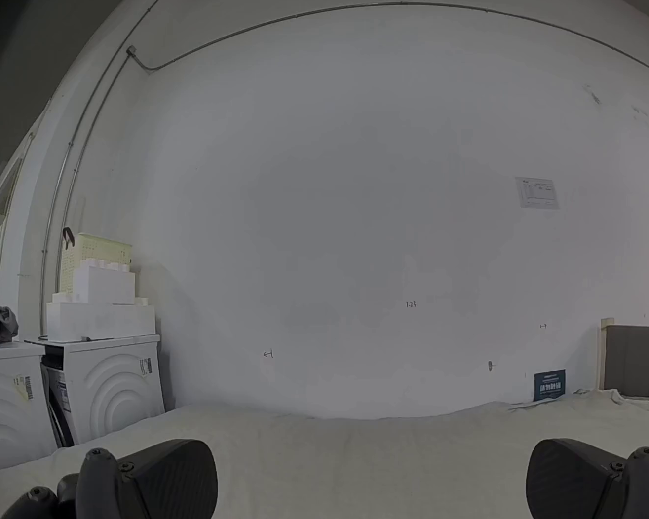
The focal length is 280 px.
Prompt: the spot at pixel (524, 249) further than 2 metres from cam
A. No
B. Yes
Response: A.

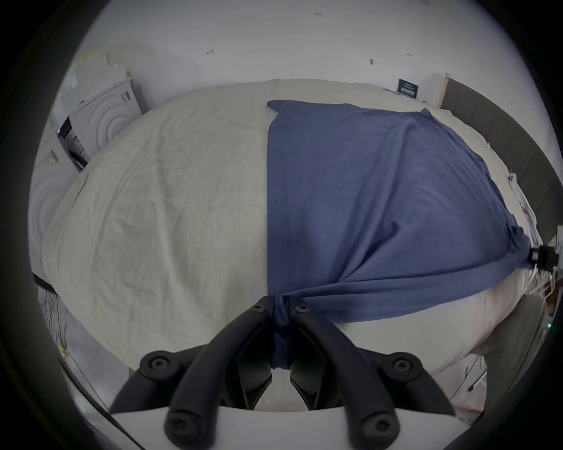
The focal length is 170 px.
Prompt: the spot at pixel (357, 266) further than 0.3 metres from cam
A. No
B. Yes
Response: A.

